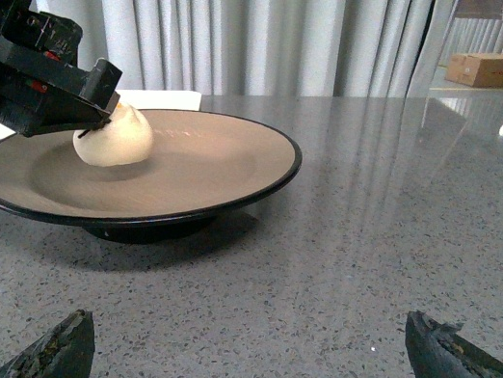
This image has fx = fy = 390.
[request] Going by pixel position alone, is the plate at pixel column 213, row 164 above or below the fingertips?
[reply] Above
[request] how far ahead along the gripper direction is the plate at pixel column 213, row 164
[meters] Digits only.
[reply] 0.232
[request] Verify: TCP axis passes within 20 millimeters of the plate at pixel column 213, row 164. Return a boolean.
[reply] False
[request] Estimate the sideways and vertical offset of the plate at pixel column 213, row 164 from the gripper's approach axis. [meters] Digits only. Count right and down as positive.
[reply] -0.006, 0.039
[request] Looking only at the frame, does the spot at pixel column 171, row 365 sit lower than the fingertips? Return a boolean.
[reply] True
